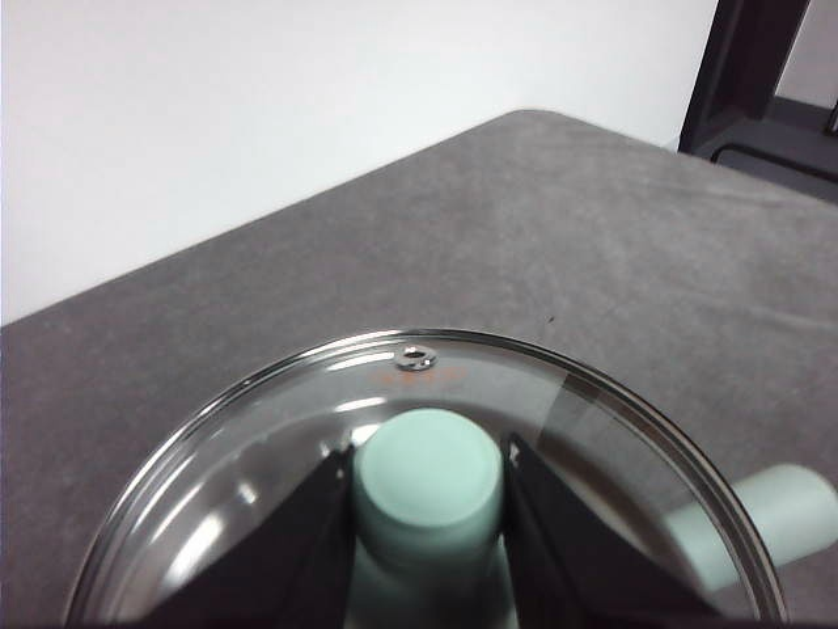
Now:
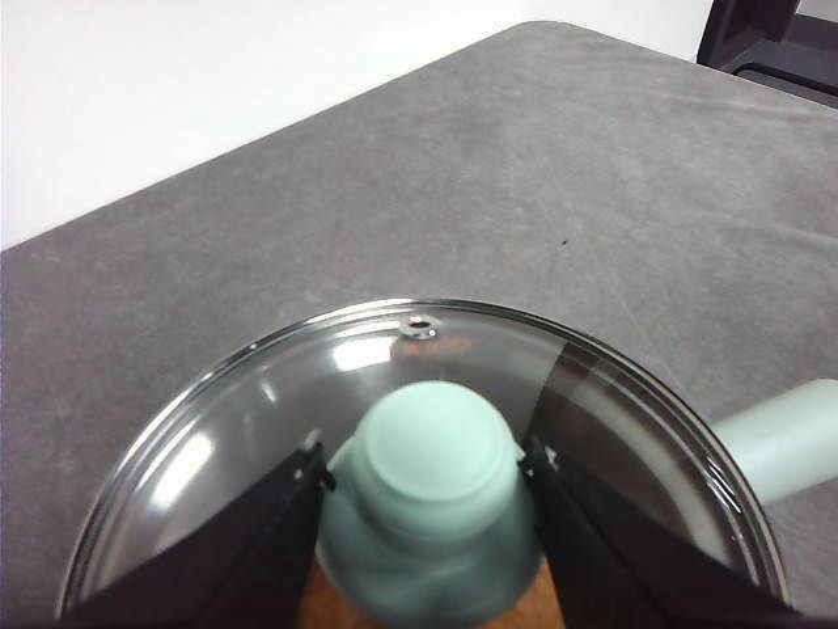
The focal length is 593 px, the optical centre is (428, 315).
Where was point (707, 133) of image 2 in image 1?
[686, 217]
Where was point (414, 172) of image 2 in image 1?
[410, 250]
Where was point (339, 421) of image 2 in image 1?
hidden
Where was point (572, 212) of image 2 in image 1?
[559, 291]
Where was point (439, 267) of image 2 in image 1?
hidden
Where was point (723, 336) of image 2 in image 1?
[702, 413]
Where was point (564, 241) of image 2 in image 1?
[552, 318]
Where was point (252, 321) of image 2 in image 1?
hidden
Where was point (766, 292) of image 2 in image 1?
[743, 371]
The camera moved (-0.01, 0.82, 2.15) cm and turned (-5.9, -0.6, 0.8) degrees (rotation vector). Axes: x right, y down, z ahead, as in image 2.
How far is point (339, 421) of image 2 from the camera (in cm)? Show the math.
In image 1: hidden, so can't triangulate
Estimated depth: about 18.5 cm
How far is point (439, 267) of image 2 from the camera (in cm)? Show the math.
In image 1: hidden, so can't triangulate
Estimated depth: about 43.0 cm
